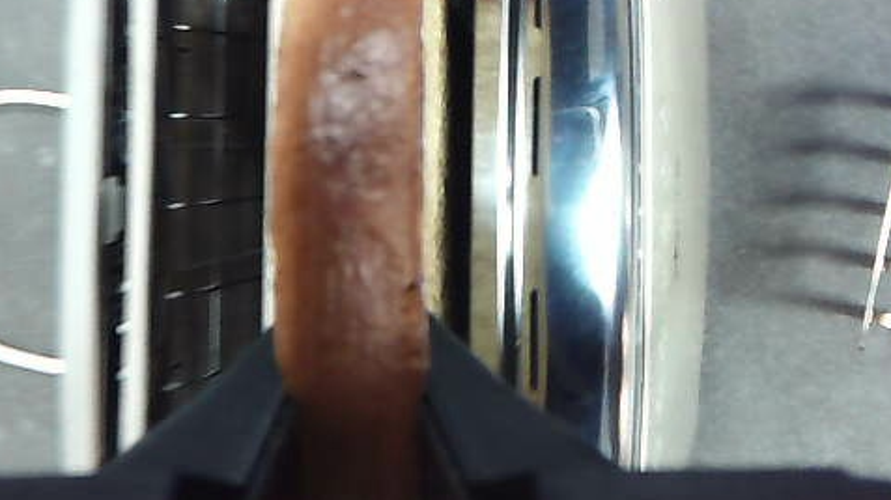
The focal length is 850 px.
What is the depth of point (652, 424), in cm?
19.0
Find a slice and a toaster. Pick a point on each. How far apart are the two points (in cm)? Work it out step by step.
Slice: at (352, 174), depth ≈ 8.8 cm
Toaster: at (585, 62), depth ≈ 17.4 cm
Offset in the image plane ≈ 5.1 cm
Depth offset = 17.4 - 8.8 = 8.6 cm
Straight-line distance = √(offset in the image plane² + depth offset²) = √(5.1² + 8.6²) = 10.0 cm
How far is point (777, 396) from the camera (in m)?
0.32
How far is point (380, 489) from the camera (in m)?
0.09
